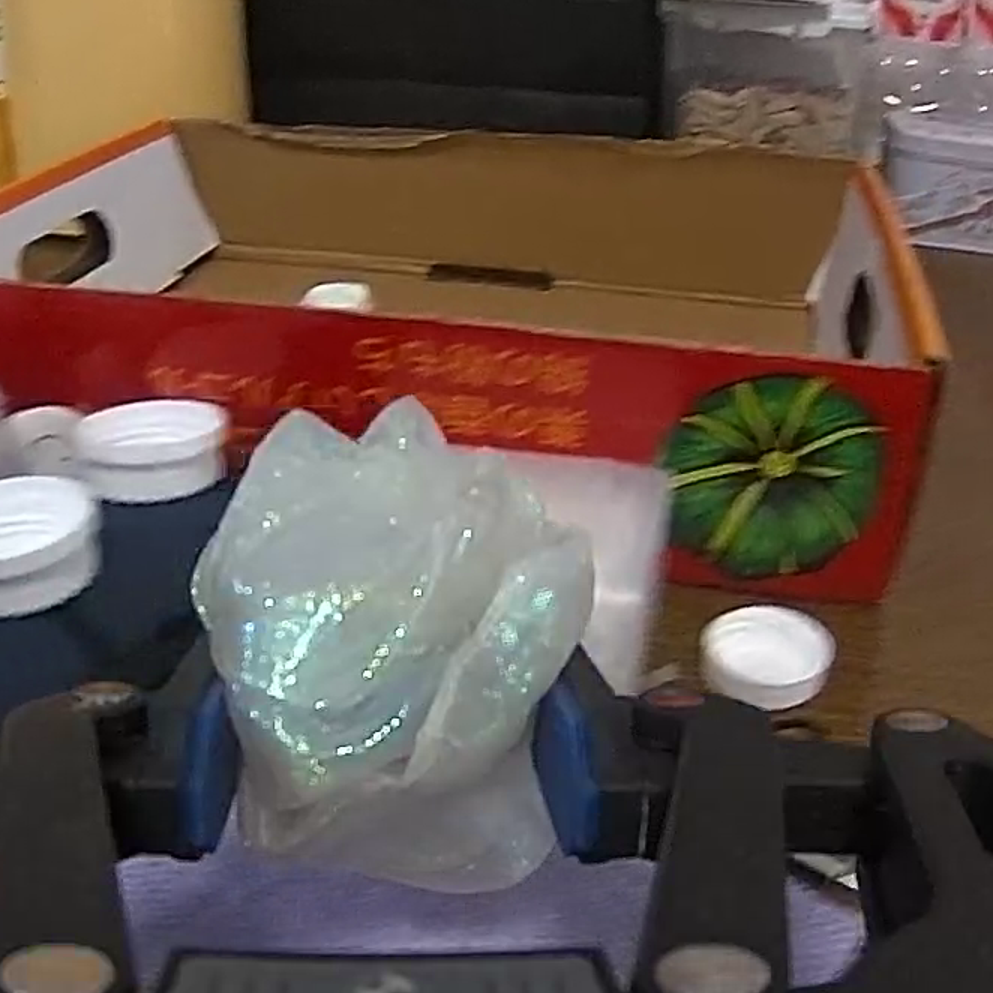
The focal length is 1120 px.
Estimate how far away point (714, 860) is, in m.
0.069
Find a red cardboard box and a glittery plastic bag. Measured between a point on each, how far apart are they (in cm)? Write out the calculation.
Red cardboard box: pixel (707, 312), depth ≈ 46.7 cm
Glittery plastic bag: pixel (390, 597), depth ≈ 11.6 cm
Difference across the image ≈ 14.6 cm
Depth difference = 46.7 − 11.6 = 35.1 cm
Distance = √(difference across the image² + depth difference²) = √(14.6² + 35.1²) = 38.0 cm
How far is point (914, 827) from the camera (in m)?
0.070
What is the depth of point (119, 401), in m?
0.319
